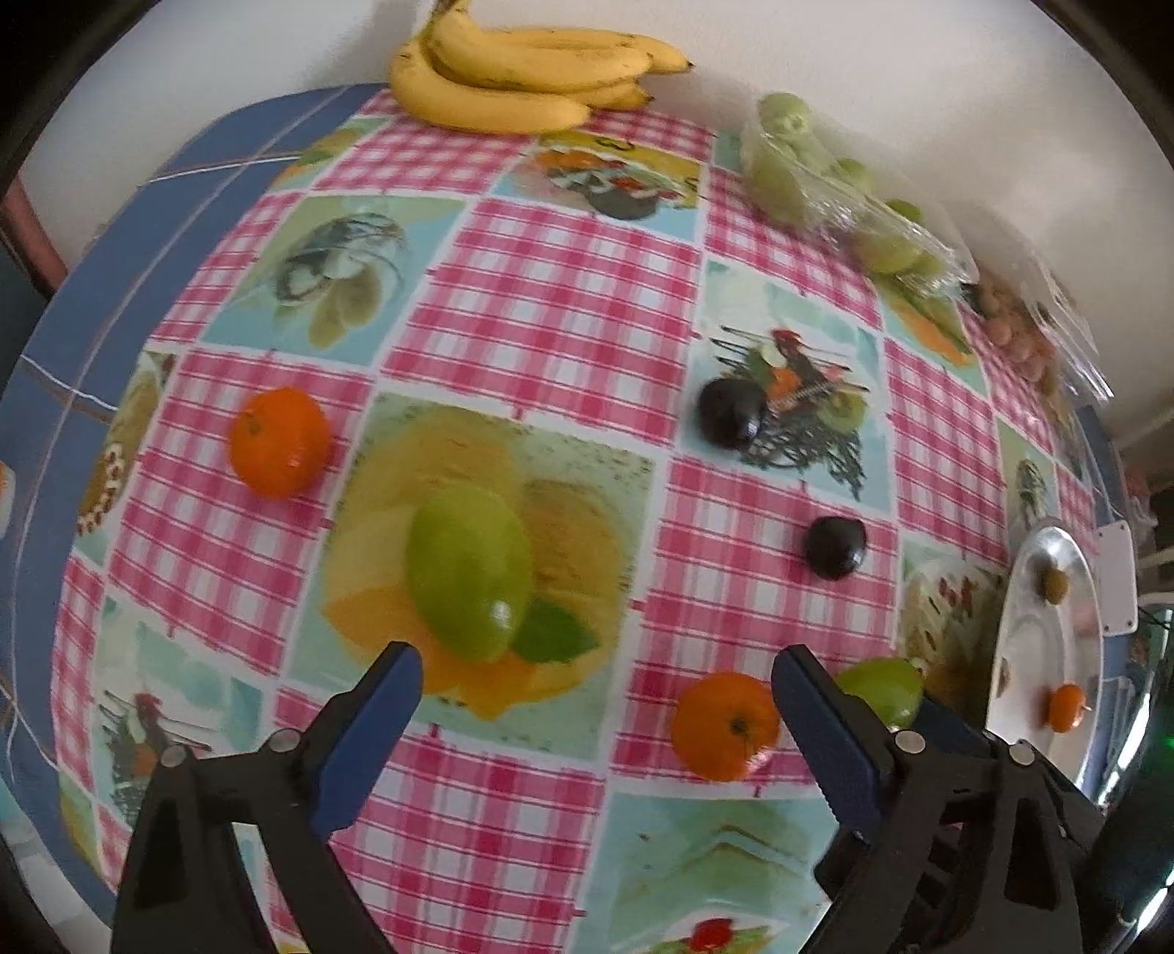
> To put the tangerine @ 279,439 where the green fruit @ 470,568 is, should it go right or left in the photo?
right
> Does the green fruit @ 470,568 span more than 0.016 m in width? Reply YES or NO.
YES
